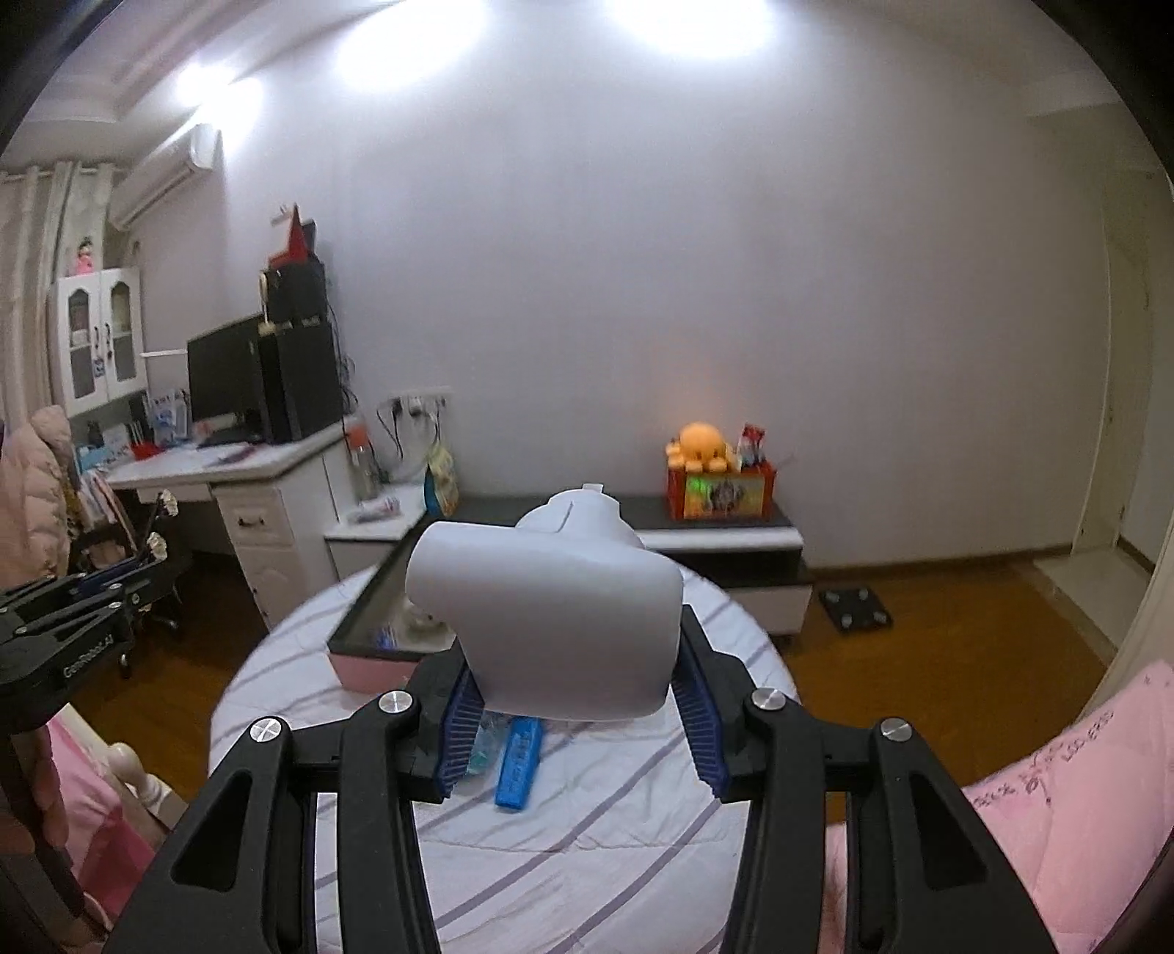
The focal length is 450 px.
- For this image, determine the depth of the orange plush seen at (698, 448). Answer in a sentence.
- The orange plush seen at (698, 448) sits about 1.28 m away.
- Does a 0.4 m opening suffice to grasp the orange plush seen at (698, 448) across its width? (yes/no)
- yes
